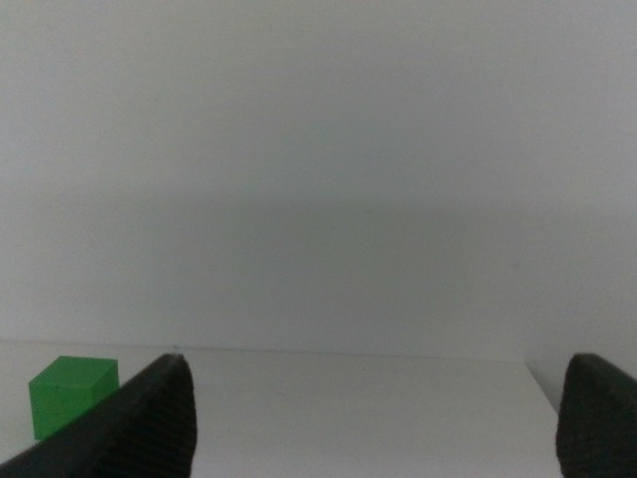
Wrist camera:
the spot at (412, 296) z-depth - 648 mm
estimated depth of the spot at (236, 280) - 650 mm
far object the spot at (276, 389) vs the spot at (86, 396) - the spot at (276, 389)
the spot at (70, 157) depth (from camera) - 620 mm
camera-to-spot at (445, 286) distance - 644 mm
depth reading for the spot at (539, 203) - 618 mm
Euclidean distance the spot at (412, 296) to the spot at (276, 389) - 176 mm
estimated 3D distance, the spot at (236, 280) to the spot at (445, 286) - 225 mm
